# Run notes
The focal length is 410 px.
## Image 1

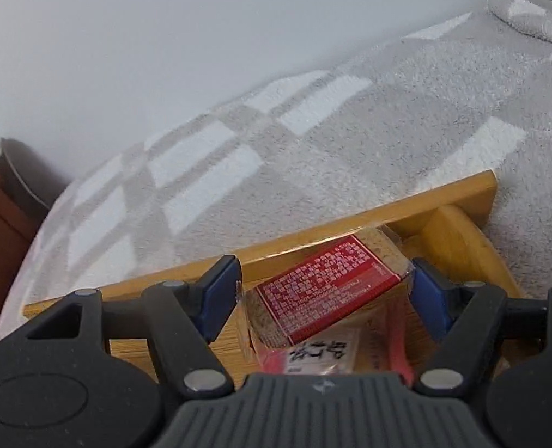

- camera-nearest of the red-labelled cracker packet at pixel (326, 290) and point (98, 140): red-labelled cracker packet at pixel (326, 290)
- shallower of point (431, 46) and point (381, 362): point (381, 362)
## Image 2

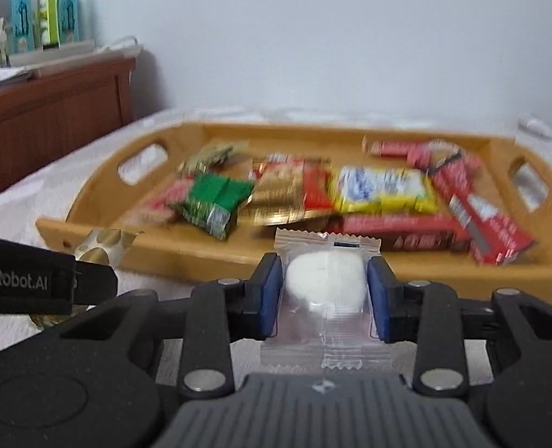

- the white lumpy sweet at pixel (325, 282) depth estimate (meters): 0.137
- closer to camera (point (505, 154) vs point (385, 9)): point (505, 154)
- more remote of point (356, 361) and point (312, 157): point (312, 157)
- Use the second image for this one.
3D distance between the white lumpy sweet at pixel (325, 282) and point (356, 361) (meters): 0.029
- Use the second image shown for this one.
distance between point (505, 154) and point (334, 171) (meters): 0.164
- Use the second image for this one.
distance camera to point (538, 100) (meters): 0.594
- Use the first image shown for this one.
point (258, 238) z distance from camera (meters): 0.266
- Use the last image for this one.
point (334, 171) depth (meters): 0.367
